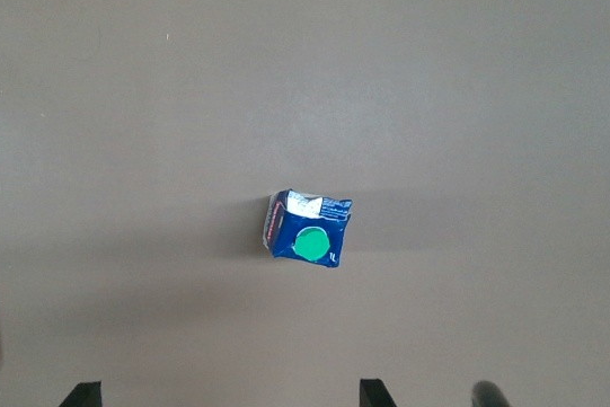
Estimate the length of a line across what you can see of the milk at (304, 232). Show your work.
Actual size ≈ 6.3 cm
Edges: (299, 260), (312, 196)
Apparent size = sqrt((312 - 299)^2 + (260 - 196)^2) = 65 px
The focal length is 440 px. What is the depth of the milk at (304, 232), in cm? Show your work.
Distance = focal length * actual size / apparent size = 440 * 6.3 / 65 = 42.6 cm
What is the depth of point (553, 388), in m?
0.661
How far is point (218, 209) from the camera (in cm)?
62.3
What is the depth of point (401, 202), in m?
0.622
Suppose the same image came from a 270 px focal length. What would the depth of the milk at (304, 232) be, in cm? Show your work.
Distance = focal length * actual size / apparent size = 270 * 6.3 / 65 = 26.2 cm
